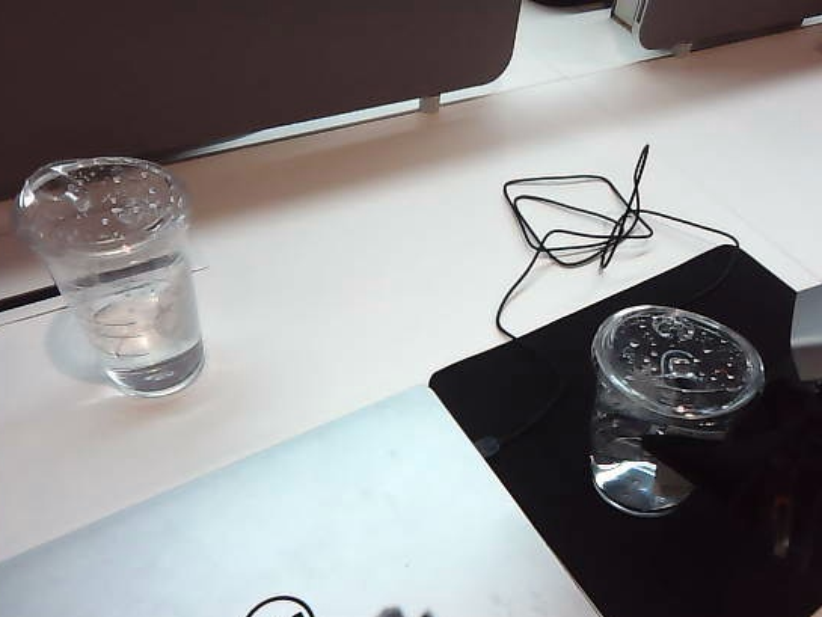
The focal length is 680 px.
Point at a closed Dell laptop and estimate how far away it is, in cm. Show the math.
Position in the image: (267, 604)
Edges: (18, 555), (554, 555)
Apparent size = 554 - 18 = 536 px
Physical size ≈ 31.2 cm
Depth = focal length * physical size / apparent size = 680 * 31.2 / 536 = 39.6 cm
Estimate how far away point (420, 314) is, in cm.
57.8
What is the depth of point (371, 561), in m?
0.413
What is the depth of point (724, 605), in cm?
43.7
